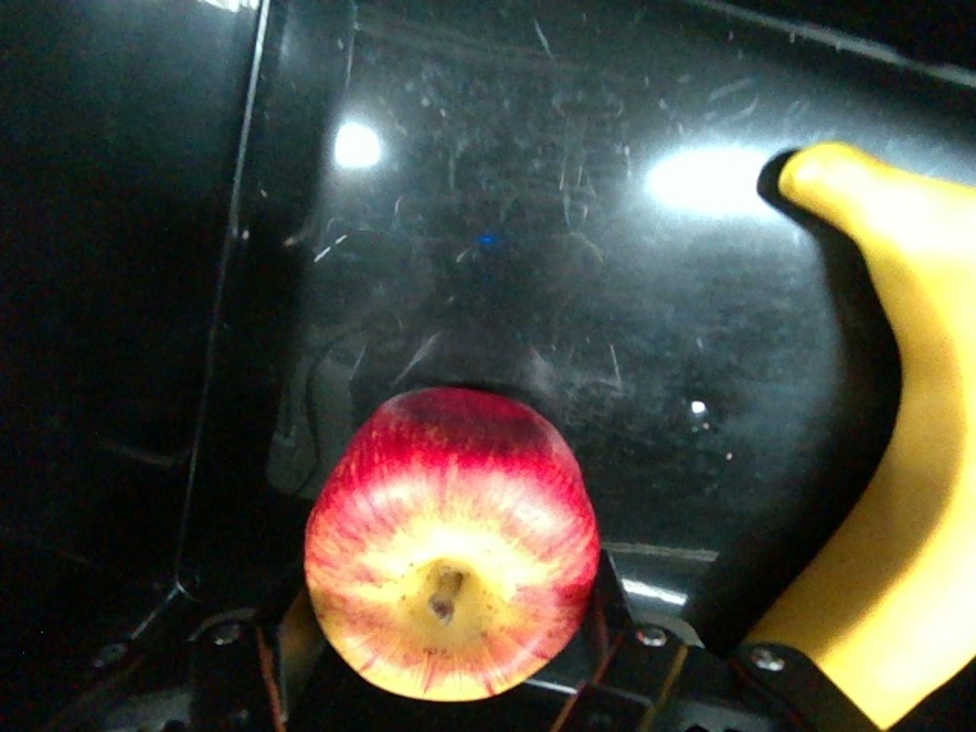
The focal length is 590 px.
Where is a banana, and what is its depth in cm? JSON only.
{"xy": [879, 609], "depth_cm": 16.0}
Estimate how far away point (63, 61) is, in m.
0.109
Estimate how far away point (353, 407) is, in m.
0.185
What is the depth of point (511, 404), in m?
0.166
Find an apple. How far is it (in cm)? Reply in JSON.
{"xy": [452, 540], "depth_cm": 12.7}
